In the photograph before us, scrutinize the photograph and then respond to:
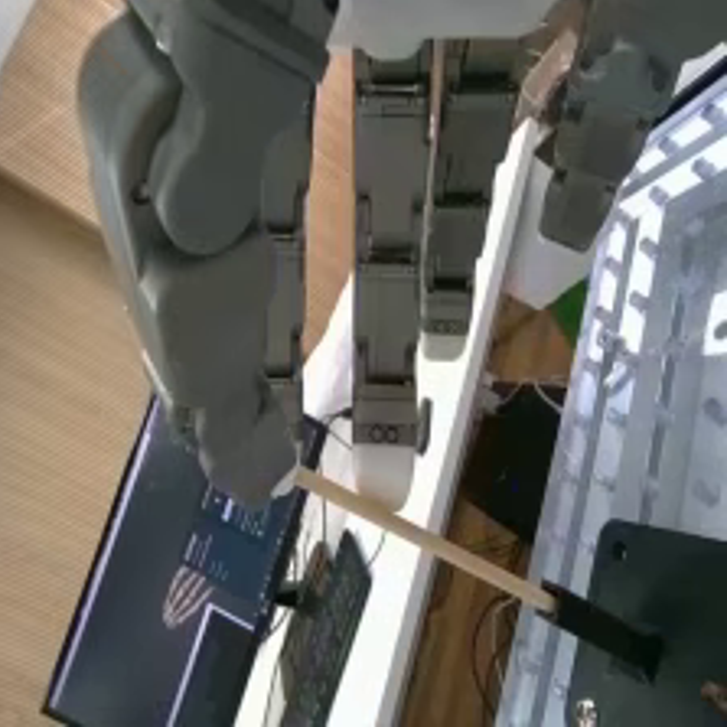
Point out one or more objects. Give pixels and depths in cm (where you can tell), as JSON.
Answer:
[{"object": "chopstick", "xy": [428, 539]}, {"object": "black plate", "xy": [666, 559], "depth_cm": 15.9}]

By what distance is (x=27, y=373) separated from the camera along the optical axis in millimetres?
2262

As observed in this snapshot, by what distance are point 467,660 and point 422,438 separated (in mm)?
1159

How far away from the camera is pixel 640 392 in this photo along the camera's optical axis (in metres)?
0.21

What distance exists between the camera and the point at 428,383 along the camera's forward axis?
2.169 ft

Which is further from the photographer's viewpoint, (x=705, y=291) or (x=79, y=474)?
(x=79, y=474)

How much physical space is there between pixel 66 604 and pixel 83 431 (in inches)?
25.19

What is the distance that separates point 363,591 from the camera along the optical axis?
61.9 centimetres

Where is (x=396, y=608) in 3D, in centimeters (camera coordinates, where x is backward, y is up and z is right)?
(-52.2, -21.6, 3.8)

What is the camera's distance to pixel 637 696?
6.00 inches

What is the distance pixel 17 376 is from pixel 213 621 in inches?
82.06

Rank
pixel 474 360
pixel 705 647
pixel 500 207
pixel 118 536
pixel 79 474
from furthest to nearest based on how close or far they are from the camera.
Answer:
pixel 79 474 > pixel 118 536 > pixel 500 207 > pixel 474 360 > pixel 705 647

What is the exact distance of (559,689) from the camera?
203mm

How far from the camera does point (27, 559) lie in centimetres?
218.3

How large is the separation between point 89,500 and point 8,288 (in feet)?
3.00

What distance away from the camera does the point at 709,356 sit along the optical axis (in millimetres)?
187

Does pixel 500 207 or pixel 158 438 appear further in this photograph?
pixel 158 438

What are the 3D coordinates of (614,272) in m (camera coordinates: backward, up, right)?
(-0.254, 0.040, 0.144)
